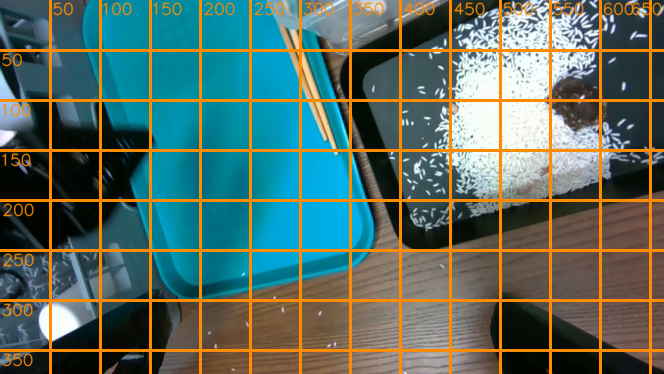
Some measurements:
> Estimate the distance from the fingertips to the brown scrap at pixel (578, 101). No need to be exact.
Distance from the fingertips to the brown scrap at pixel (578, 101): 27 cm.
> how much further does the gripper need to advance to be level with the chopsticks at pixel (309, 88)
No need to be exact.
Along the tool axis, the chopsticks at pixel (309, 88) sit beyond the tool tip by 28 cm.
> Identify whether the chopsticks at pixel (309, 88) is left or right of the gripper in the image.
Measured against the claw, the chopsticks at pixel (309, 88) lie left.
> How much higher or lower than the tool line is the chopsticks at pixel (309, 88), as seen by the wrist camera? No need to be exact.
According to the wrist camera, the chopsticks at pixel (309, 88) sit relative to the claw's center line at 2 cm up.
